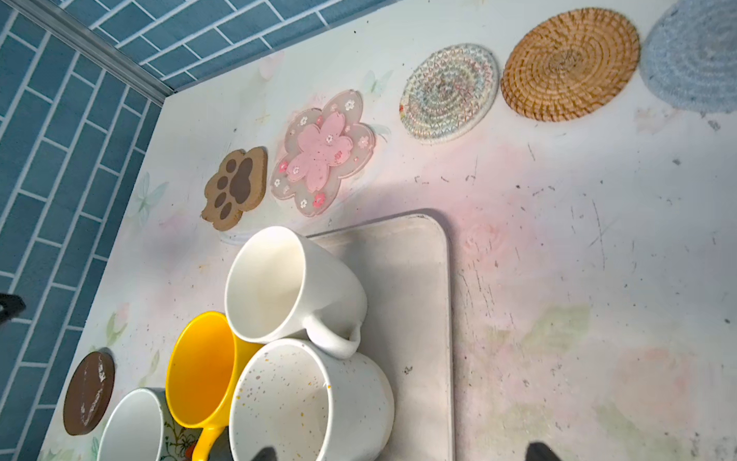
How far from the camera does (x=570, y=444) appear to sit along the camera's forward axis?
21.0 cm

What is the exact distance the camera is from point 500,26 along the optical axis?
14.43 inches

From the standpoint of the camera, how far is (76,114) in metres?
0.700

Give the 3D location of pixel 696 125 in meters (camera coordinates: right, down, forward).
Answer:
(0.234, -0.070, 0.238)

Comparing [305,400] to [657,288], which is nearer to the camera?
[657,288]

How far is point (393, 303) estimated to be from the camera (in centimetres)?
31.6

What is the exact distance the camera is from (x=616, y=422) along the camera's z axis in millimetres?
201

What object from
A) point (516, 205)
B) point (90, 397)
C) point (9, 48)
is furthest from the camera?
point (9, 48)

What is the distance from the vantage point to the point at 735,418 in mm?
173

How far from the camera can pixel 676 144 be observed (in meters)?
0.240

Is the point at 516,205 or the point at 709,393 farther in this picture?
the point at 516,205

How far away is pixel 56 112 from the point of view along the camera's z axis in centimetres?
67.6

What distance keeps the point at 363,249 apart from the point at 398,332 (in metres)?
0.090

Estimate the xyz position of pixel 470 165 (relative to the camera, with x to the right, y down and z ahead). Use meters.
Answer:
(0.097, -0.055, 0.327)

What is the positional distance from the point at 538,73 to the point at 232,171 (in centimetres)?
41.1

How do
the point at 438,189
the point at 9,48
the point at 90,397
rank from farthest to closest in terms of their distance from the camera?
the point at 9,48, the point at 90,397, the point at 438,189

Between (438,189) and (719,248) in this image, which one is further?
(438,189)

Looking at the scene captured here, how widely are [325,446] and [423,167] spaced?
9.85 inches

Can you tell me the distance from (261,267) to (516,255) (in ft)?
0.686

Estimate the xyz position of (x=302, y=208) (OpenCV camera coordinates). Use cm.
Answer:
(-7.6, -2.2, 43.0)

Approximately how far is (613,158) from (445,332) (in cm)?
18.2

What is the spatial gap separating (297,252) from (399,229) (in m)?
0.099

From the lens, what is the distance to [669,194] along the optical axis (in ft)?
0.759
